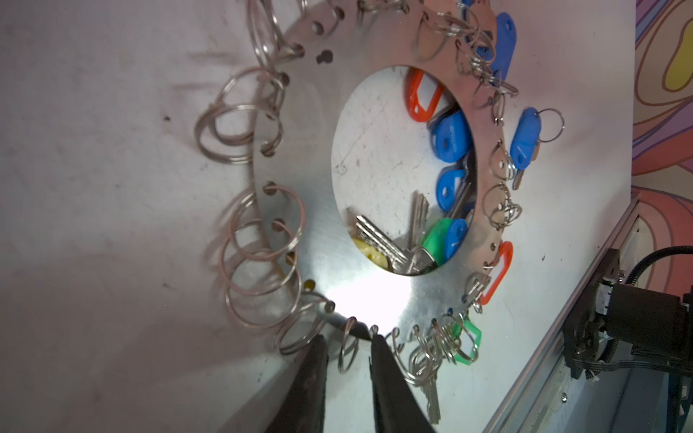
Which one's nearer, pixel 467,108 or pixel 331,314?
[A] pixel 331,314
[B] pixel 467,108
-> [A]
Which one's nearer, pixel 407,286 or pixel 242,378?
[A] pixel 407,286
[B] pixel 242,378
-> [B]
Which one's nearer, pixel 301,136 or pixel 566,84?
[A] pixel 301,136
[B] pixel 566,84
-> [A]
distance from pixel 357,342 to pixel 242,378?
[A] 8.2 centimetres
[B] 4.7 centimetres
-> [B]
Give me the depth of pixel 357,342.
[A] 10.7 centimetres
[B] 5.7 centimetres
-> [A]
